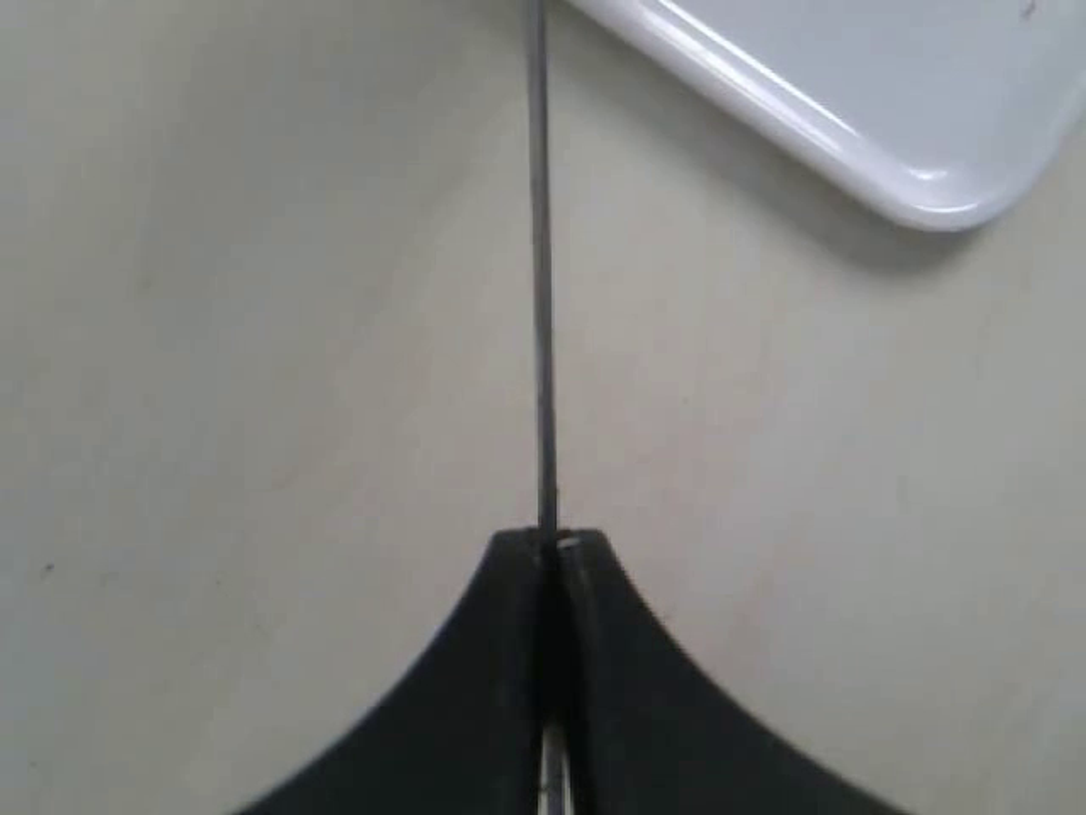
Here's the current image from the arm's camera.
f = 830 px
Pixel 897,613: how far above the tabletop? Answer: It's 0.0 centimeters up.
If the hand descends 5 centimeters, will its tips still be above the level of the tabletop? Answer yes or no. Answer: Yes.
